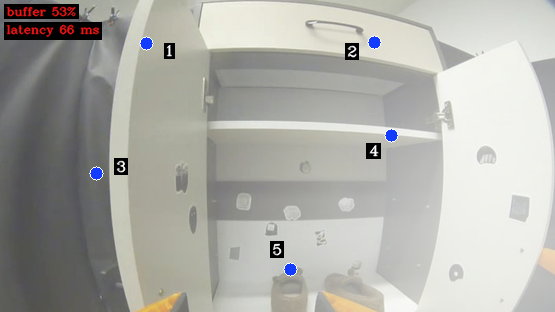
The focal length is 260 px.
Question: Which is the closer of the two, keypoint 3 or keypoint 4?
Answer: keypoint 4

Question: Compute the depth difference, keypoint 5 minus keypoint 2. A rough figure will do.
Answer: roughly 22 centimetres

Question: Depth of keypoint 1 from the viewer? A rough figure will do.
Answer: roughly 15 centimetres

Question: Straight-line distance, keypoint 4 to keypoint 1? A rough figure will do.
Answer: roughly 44 centimetres

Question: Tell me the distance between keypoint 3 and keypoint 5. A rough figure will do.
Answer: roughly 66 centimetres

